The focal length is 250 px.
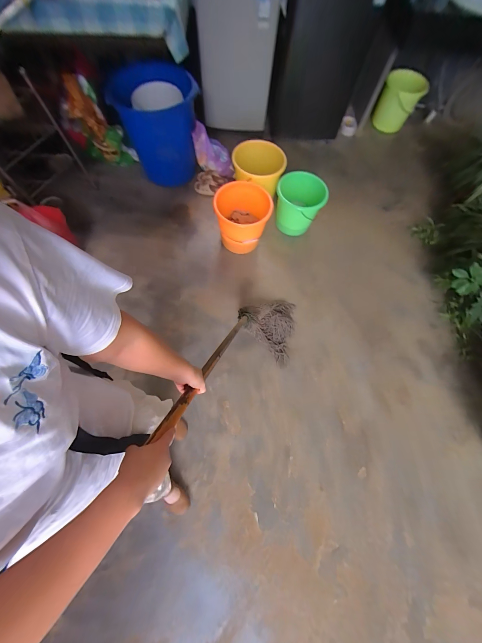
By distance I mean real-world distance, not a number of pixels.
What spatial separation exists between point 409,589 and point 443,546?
234 millimetres

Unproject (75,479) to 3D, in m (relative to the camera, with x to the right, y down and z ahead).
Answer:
(-0.249, 0.238, 0.377)

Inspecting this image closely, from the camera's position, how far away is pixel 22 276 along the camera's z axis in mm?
189

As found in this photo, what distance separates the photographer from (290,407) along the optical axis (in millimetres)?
1341

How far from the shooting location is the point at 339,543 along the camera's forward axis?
110.7 centimetres

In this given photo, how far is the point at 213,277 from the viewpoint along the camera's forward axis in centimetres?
159.2

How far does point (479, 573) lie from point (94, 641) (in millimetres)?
1612

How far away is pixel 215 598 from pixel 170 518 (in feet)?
1.162

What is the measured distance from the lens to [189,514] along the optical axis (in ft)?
3.672

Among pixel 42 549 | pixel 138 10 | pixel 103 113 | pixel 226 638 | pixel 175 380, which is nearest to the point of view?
pixel 42 549

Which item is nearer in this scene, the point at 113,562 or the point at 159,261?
the point at 113,562

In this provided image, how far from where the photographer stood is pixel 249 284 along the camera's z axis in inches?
62.93

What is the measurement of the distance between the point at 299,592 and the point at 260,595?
0.530 feet

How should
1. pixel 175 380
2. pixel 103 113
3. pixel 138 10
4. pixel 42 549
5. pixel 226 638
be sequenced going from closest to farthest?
pixel 42 549, pixel 175 380, pixel 226 638, pixel 138 10, pixel 103 113

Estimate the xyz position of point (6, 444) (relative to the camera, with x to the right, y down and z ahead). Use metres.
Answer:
(-0.193, 0.101, 0.206)

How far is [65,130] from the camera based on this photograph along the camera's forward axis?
169.1 cm

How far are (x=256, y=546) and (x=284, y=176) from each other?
1874 mm

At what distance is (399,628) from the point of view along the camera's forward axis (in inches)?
40.33

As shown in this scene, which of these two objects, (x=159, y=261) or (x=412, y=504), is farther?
(x=159, y=261)

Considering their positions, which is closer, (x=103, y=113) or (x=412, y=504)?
(x=412, y=504)

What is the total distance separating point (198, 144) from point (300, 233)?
878mm

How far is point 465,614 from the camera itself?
3.383 ft

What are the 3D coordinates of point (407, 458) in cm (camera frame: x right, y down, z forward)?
(83.4, 69.0, 126.0)
